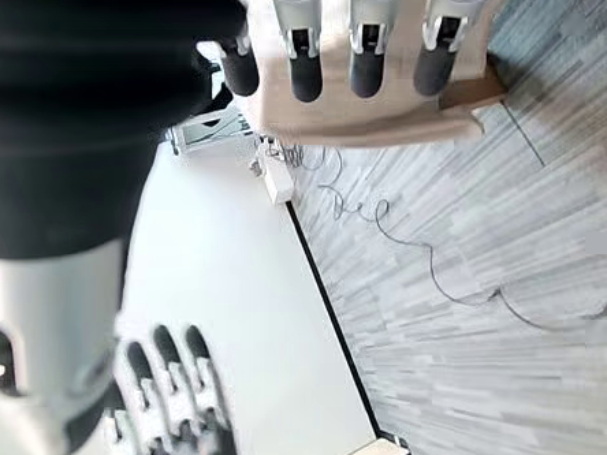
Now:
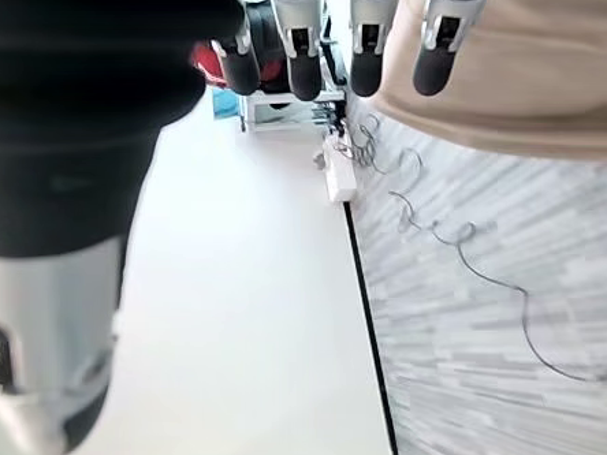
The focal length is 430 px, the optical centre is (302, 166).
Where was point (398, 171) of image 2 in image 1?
[324, 166]
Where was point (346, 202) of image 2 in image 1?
[288, 202]
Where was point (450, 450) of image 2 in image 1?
[409, 395]
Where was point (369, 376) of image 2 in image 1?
[337, 353]
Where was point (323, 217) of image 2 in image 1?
[270, 218]
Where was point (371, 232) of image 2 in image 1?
[314, 225]
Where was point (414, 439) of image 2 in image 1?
[383, 397]
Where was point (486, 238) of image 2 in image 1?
[397, 210]
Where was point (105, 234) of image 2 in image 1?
on the gripper
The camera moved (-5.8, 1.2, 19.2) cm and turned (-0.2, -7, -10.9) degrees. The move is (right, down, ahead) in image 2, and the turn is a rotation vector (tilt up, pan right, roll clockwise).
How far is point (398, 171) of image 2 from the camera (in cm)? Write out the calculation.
Match in image 1: (324, 166)
Lens distortion: small
With the camera's turn undone = (324, 166) rotated by (0.2, 7, 10.9) degrees = (377, 174)
Shift in x = 377 - 398 = -21 px
Pixels from centre = 377 - 302 = 75 px
Depth = (focal length × move right - pixels from centre × move ahead) / shift = (430 × (-5.8) - 75 × 19.2) / (-21) = (-2494 - 1440) / (-21) = -3934 / (-21) = 187.3 cm
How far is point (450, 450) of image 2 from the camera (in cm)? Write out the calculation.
Match in image 1: (409, 395)
Lens distortion: small
With the camera's turn undone = (409, 395) rotated by (0.2, 7, 10.9) degrees = (419, 422)
Shift in x = 419 - 450 = -31 px
Pixels from centre = 419 - 302 = 117 px
Depth = (focal length × move right - pixels from centre × move ahead) / shift = (430 × (-5.8) - 117 × 19.2) / (-31) = (-2494 - 2246.4) / (-31) = -4740.4 / (-31) = 152.9 cm
